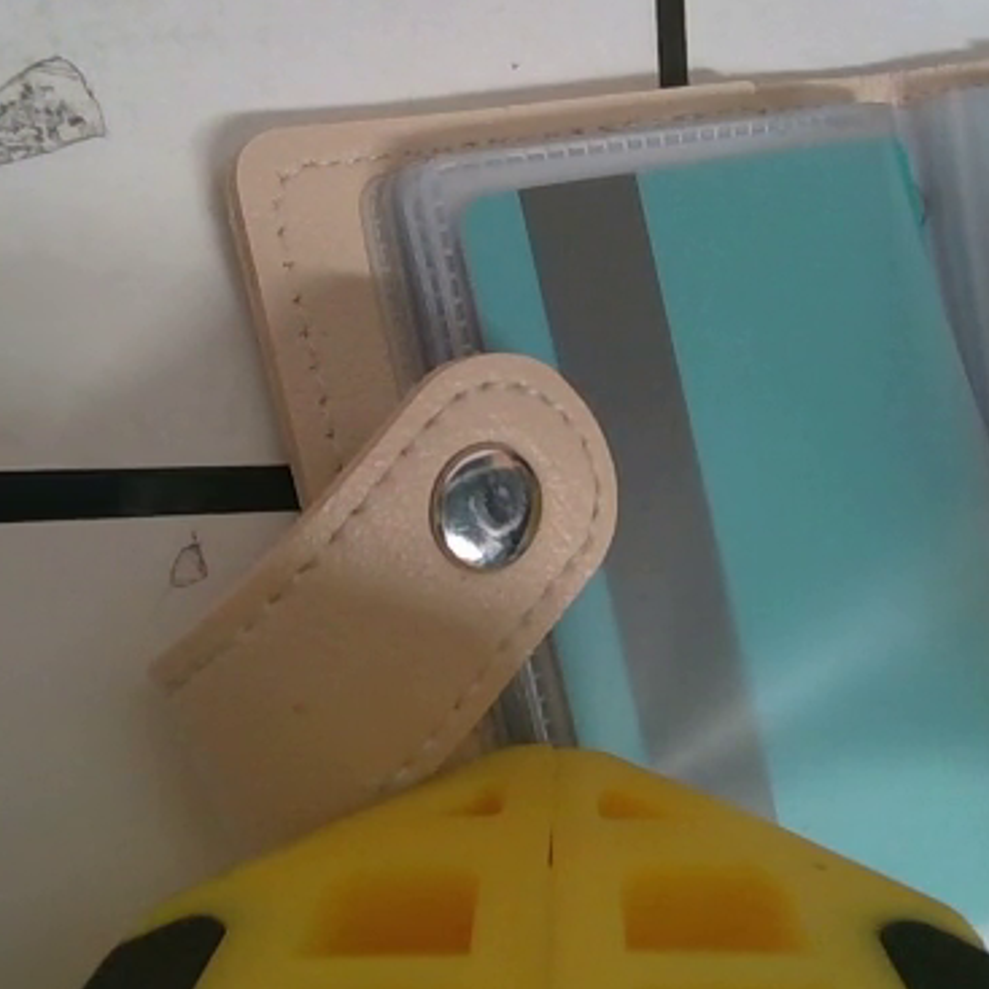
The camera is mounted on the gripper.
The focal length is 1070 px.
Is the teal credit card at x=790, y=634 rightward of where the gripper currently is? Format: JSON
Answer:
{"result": true}
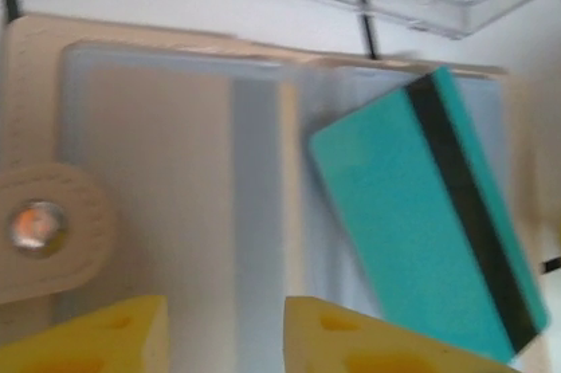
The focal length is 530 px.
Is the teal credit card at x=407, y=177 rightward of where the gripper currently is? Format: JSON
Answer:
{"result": true}
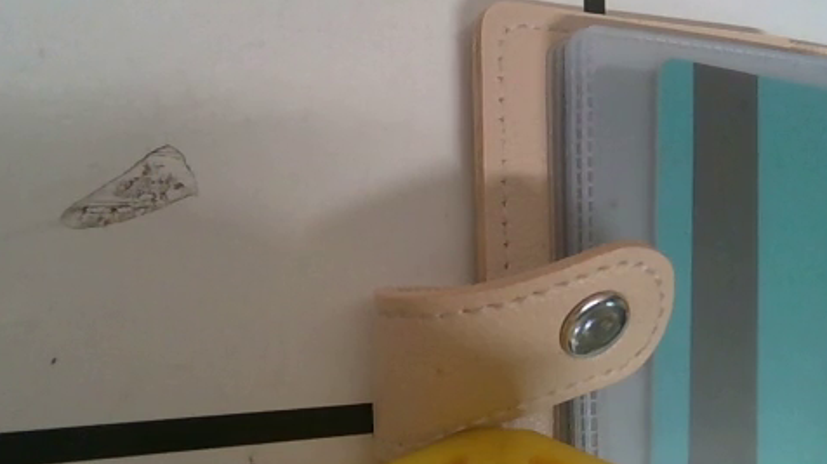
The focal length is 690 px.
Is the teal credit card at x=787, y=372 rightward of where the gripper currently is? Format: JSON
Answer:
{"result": true}
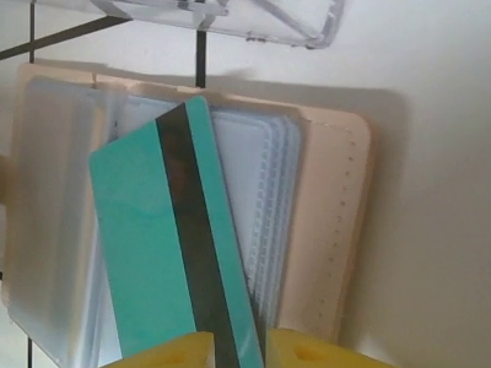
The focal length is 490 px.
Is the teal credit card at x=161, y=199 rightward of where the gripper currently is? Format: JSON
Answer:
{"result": false}
